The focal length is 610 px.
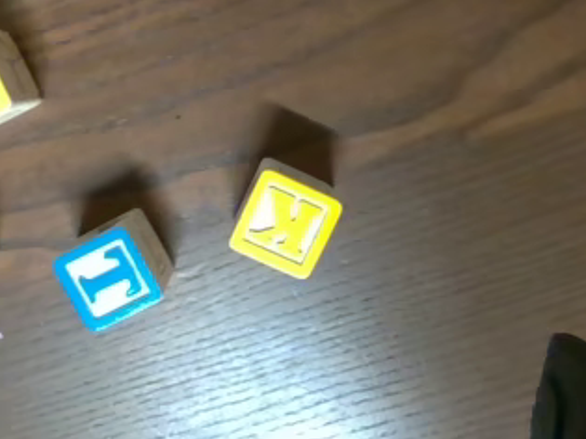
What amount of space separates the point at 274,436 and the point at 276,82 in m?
0.145

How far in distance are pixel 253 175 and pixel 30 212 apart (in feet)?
0.294

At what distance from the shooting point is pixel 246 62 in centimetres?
22.3

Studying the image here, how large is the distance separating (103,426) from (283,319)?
0.090 meters

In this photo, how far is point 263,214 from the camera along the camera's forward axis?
0.671 feet

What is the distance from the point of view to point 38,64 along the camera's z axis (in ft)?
0.716

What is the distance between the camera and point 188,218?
0.235m

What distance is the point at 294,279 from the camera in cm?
24.2

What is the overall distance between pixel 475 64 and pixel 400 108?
3.2cm

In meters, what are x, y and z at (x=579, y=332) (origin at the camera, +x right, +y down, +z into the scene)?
(0.114, 0.044, 0.253)

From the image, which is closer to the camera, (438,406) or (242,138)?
(242,138)

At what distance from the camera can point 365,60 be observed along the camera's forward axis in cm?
22.5

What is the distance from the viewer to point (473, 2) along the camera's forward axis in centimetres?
22.2

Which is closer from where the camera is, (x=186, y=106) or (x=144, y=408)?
(x=186, y=106)

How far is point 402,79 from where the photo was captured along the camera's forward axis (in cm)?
22.7

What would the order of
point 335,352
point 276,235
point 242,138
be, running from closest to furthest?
1. point 276,235
2. point 242,138
3. point 335,352

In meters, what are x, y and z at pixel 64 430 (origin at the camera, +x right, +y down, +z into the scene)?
(-0.097, 0.089, 0.253)

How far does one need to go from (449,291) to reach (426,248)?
2.0cm

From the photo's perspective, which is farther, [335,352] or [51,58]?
[335,352]

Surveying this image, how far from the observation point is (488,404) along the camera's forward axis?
0.258 metres

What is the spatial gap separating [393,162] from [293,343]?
0.083 m

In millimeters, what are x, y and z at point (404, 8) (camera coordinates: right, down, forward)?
(41, -78, 221)

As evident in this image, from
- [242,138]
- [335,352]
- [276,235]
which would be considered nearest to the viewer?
[276,235]
